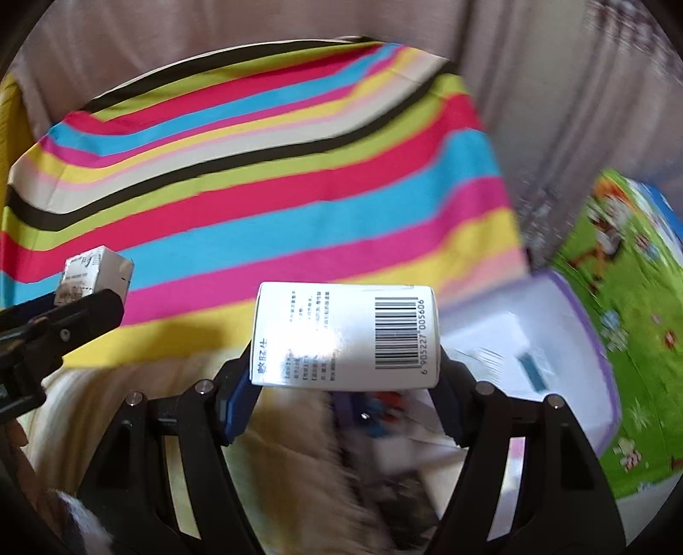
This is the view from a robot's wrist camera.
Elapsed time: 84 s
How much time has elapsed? 84 seconds have elapsed.
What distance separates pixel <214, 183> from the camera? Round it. roughly 31 centimetres
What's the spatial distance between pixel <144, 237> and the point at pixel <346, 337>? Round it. roughly 31 centimetres
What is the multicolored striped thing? A striped cloth
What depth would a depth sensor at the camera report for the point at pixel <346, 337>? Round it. roughly 9 centimetres
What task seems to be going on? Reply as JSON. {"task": "picking up or moving a small box with a gripper"}
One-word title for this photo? Gripping
